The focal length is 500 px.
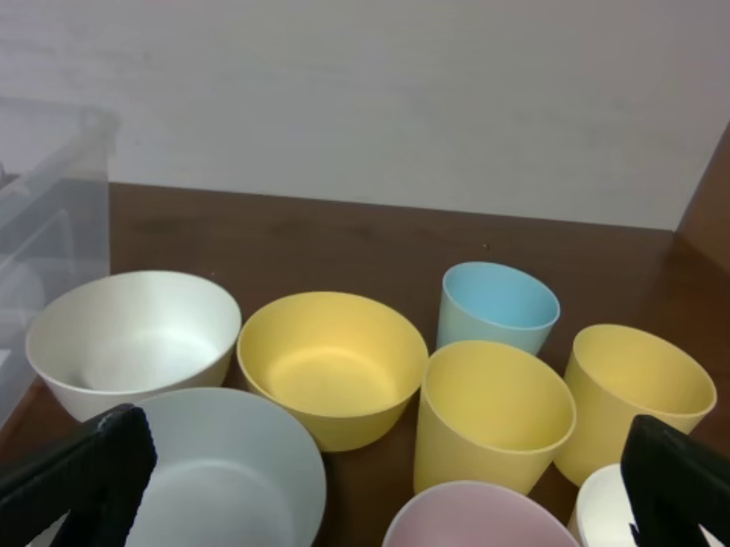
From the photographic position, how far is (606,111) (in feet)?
1.872

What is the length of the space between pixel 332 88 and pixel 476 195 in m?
0.219

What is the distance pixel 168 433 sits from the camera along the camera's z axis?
261 mm

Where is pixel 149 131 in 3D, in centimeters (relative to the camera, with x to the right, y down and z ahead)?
(-23.9, -15.8, 55.3)

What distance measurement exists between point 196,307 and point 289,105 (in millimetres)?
289

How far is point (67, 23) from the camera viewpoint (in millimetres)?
492

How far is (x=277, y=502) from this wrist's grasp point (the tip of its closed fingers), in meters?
0.190

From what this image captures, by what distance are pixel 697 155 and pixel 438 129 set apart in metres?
0.338

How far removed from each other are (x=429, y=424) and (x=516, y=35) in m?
0.457

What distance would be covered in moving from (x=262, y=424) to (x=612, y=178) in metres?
0.551

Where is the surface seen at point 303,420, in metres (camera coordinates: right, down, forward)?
(-0.033, 0.079, 0.267)

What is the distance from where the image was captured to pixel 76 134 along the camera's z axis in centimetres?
35.2

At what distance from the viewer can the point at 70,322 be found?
1.023 feet

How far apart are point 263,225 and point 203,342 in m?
0.214

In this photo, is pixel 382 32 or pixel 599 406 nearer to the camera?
pixel 599 406

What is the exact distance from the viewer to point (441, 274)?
49.5 cm

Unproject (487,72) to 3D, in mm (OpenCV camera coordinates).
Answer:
(136, -223, 540)

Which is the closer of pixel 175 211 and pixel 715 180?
pixel 175 211

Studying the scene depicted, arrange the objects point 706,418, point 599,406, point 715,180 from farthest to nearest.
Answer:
point 715,180 → point 706,418 → point 599,406

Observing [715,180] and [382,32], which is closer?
[382,32]

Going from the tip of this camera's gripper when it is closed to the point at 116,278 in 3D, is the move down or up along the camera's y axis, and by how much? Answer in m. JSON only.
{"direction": "up", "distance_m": 0.031}

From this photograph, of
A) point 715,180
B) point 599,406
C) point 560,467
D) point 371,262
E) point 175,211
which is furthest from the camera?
point 715,180

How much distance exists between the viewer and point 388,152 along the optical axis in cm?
58.2

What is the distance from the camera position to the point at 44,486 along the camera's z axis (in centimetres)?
7.1

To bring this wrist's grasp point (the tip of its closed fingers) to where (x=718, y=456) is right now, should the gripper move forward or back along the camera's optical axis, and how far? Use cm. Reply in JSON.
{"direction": "back", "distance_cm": 2.2}

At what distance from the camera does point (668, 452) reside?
7.6 centimetres

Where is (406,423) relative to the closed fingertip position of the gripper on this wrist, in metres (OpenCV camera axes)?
(0.025, 0.063, 0.226)
